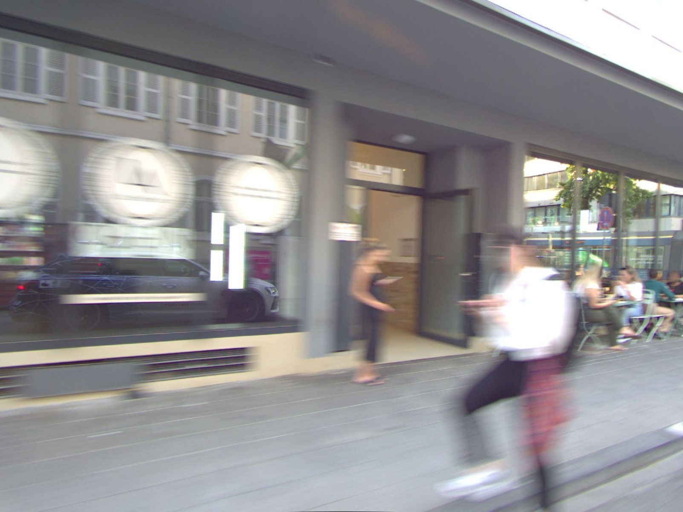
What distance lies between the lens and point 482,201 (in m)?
6.87

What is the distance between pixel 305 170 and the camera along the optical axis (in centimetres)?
474

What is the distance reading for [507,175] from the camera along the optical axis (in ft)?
21.1

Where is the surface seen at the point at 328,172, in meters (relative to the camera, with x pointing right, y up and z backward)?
(-0.15, 0.93, -4.90)

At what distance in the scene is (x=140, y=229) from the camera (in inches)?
159

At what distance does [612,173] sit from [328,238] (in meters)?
6.39

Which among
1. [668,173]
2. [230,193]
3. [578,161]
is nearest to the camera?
[230,193]

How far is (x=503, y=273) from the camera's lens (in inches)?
89.7

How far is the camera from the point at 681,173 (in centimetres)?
914

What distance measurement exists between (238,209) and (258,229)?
0.97 ft

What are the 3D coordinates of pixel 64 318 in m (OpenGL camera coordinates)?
(-2.41, -0.52, -3.67)

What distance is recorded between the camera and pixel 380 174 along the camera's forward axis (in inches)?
338

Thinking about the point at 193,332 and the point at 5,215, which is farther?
the point at 193,332

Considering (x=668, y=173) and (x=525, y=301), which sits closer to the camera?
(x=525, y=301)

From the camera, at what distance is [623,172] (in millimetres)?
8166

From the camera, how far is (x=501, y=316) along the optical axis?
2.25 m

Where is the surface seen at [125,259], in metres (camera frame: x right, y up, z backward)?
(-2.01, -0.03, -3.92)

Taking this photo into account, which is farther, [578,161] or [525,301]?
[578,161]

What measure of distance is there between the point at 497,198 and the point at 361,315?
11.4 feet

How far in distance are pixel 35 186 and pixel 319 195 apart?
2659mm

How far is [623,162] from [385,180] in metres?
4.59

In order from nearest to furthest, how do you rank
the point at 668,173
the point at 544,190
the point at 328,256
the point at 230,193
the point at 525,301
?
the point at 525,301, the point at 230,193, the point at 328,256, the point at 668,173, the point at 544,190

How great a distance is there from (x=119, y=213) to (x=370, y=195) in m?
5.64
